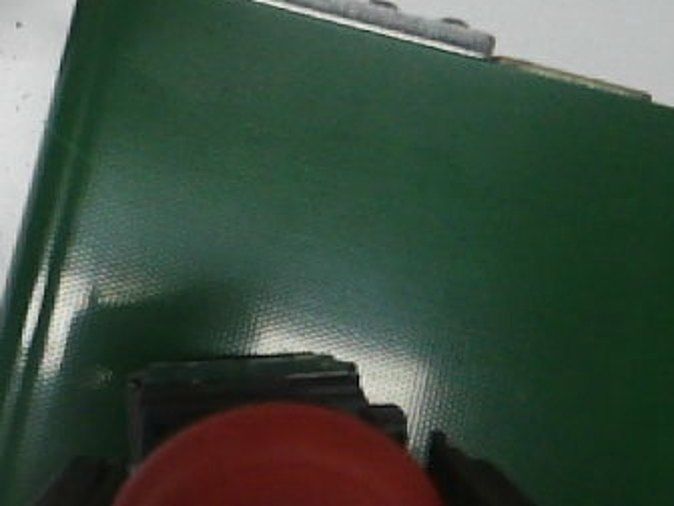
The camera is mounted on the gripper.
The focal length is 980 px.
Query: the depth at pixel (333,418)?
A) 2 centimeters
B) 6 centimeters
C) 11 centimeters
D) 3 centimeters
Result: C
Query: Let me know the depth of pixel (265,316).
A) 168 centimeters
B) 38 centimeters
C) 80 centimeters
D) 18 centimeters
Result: D
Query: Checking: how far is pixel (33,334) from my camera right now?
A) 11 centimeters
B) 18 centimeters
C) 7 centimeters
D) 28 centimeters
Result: B
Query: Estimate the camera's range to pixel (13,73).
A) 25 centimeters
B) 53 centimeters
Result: A
